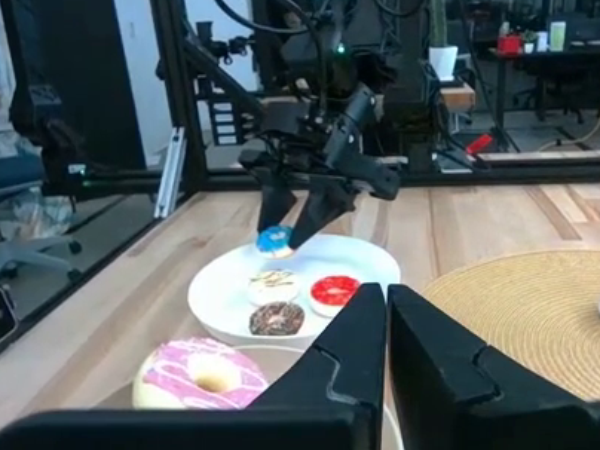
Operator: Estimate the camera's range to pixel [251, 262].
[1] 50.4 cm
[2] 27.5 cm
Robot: [1] 50.4 cm
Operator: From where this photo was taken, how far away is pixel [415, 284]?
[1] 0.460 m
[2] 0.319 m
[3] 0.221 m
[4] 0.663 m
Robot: [1] 0.460 m
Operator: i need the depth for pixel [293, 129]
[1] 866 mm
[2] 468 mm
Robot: [2] 468 mm
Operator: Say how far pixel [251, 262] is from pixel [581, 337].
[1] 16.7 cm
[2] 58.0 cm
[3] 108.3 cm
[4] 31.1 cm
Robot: [4] 31.1 cm
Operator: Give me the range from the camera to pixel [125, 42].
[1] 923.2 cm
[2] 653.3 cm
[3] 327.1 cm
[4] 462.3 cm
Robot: [3] 327.1 cm
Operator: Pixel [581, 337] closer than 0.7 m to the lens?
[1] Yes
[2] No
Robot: [1] Yes
